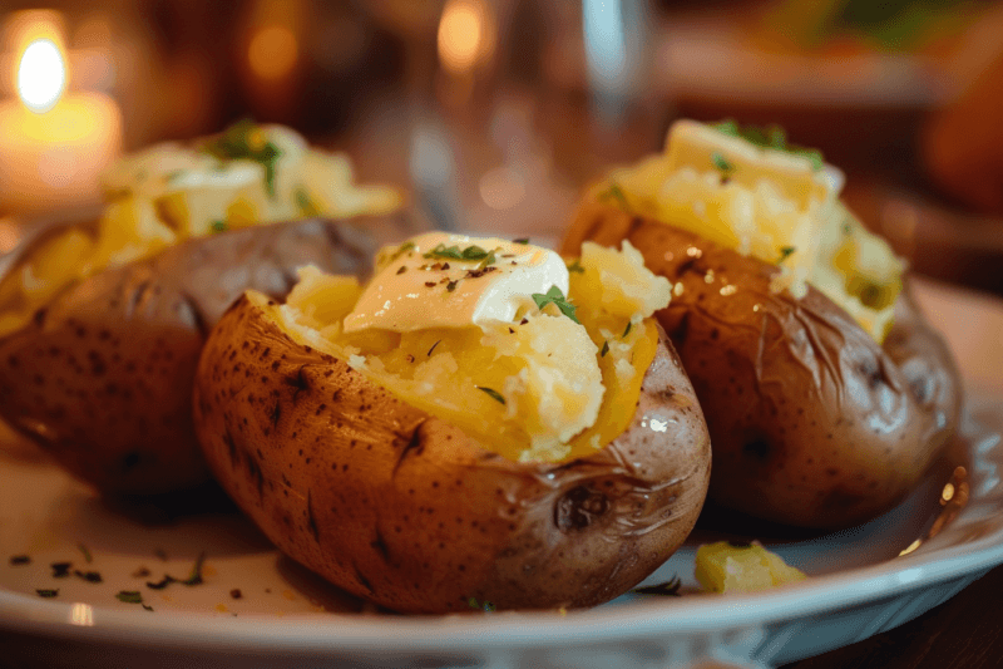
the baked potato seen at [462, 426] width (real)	6.3 cm
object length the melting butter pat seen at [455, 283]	3.7 cm
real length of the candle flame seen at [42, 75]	2.9 cm
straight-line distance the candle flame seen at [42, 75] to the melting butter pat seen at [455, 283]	34.2 cm
